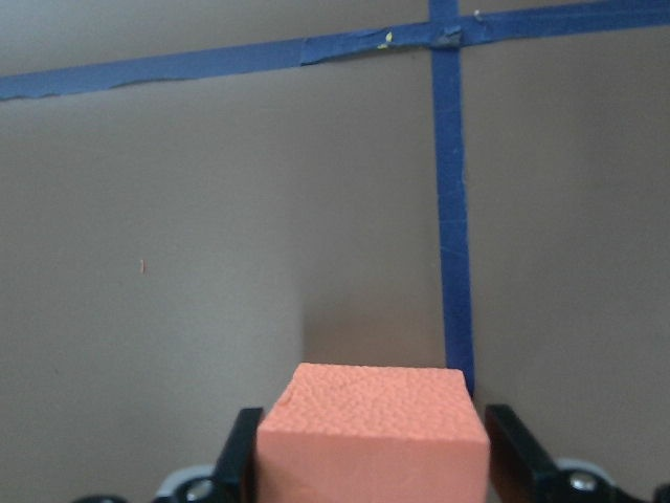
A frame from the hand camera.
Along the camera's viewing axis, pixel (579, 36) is 16.4 centimeters out.
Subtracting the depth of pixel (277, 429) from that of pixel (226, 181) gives 5.8 centimeters.
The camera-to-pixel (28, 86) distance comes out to 18.8 centimeters.
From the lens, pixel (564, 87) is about 16.6 centimeters away.
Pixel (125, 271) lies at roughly 18.9 centimeters from the camera.
